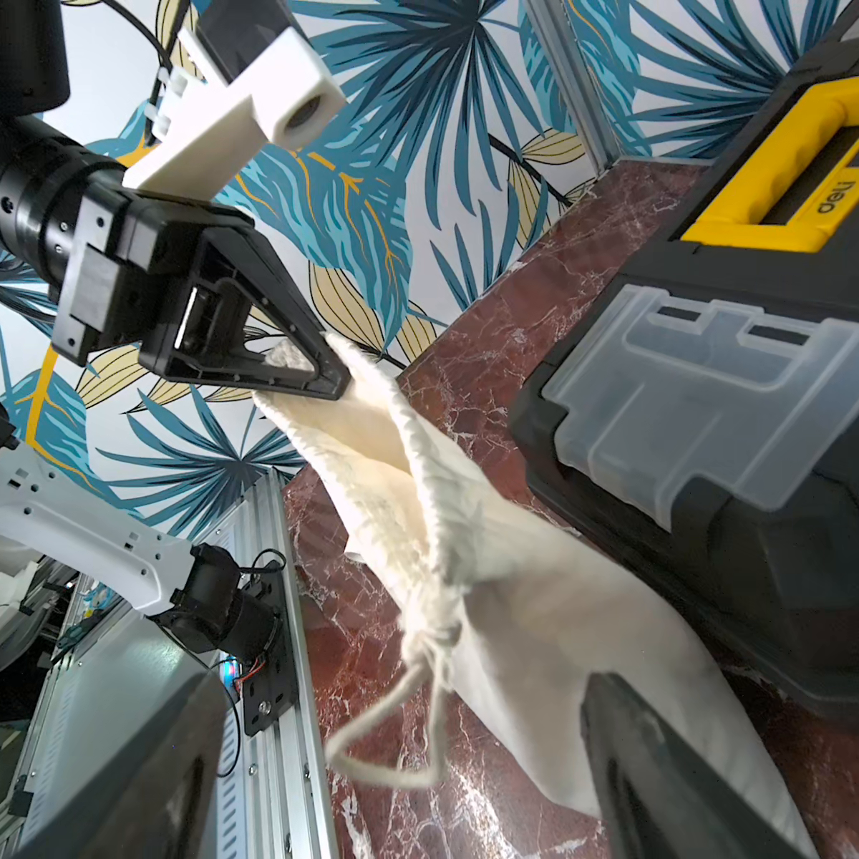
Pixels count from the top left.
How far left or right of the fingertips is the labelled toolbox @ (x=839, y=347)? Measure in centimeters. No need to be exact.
right by 17
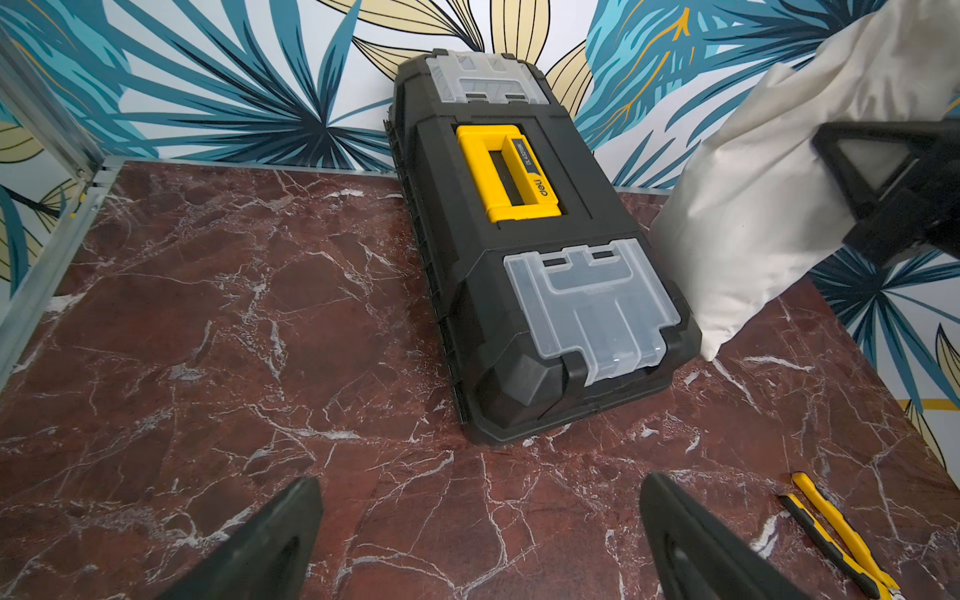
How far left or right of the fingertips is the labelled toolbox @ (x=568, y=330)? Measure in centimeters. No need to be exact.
right by 6
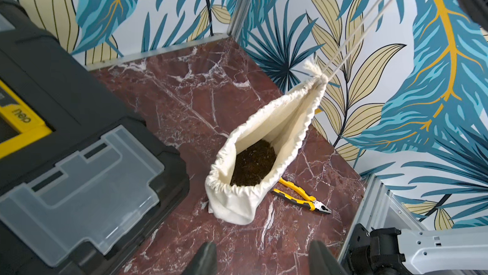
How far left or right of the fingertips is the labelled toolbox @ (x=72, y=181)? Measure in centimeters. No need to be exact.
left by 20
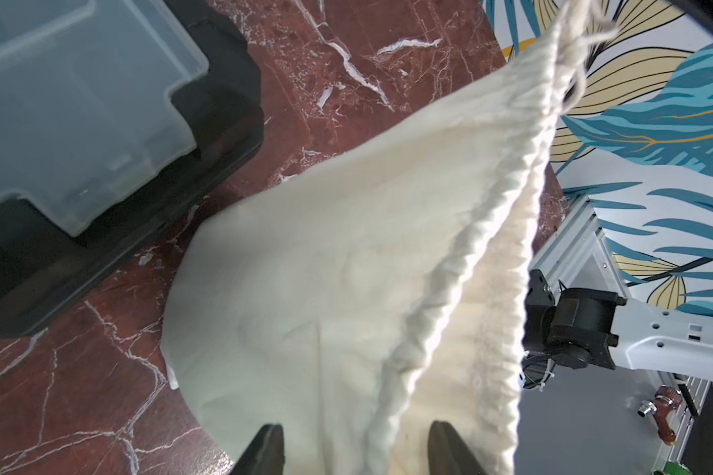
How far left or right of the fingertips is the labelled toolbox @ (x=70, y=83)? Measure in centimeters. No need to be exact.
left by 12
